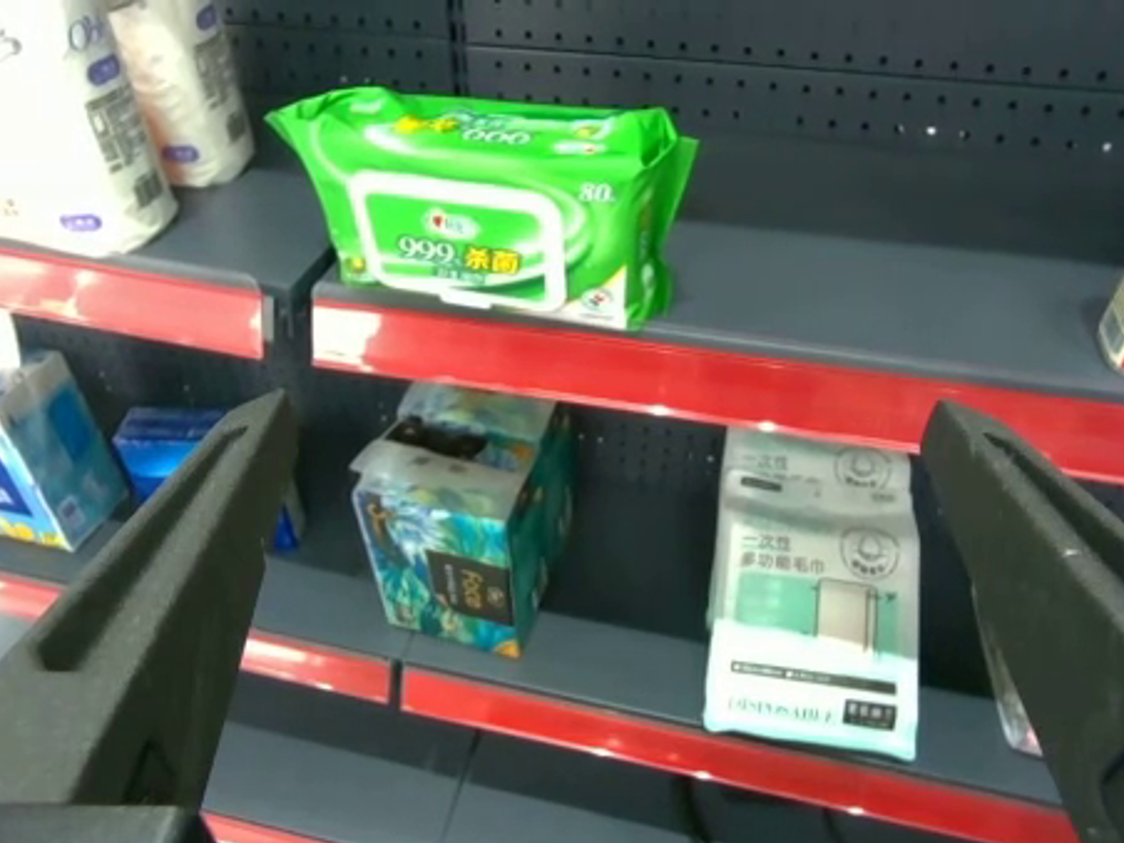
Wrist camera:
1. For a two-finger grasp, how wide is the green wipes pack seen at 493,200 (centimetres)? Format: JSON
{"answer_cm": 10.7}
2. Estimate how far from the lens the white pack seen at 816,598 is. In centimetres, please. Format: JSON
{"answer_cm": 70.1}
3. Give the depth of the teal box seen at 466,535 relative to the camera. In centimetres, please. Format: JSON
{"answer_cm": 64.0}
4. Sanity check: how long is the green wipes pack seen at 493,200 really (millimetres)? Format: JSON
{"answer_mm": 187}
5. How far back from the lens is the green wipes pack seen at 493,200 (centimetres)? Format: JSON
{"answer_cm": 39.5}
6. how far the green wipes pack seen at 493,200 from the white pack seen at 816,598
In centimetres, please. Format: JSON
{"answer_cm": 46.5}
